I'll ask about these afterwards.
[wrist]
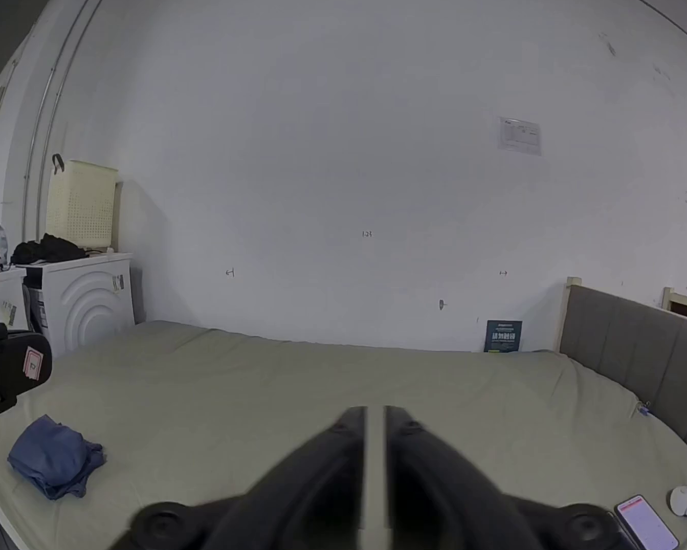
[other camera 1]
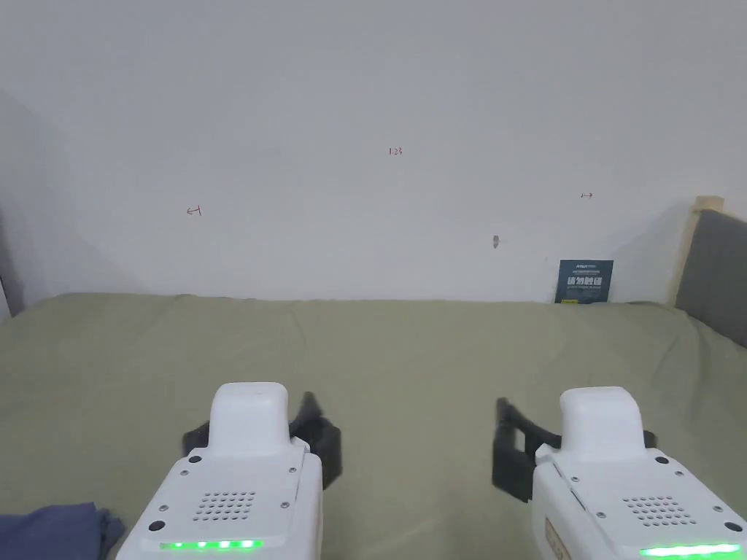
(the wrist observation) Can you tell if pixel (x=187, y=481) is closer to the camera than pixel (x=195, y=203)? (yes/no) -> yes
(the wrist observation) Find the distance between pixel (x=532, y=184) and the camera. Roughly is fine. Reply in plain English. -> It's about 1.1 m away.
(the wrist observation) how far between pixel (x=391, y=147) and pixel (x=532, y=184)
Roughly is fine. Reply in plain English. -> Estimated: 0.7 m.
